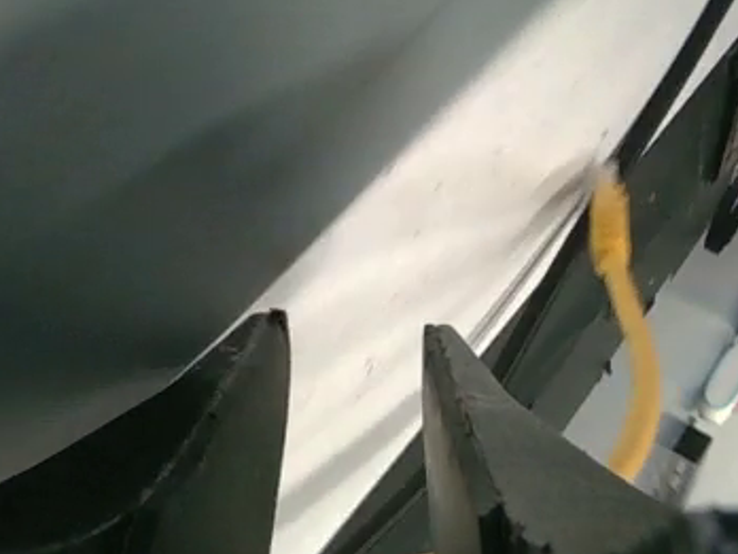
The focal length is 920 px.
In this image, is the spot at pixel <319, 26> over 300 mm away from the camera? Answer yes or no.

no

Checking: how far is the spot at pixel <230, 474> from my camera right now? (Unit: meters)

0.103 m

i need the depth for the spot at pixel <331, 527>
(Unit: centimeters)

24.9 cm

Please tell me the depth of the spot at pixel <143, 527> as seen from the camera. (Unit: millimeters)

70 mm

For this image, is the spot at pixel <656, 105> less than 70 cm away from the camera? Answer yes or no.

yes

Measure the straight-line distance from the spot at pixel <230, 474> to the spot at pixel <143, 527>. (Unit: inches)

1.3 in

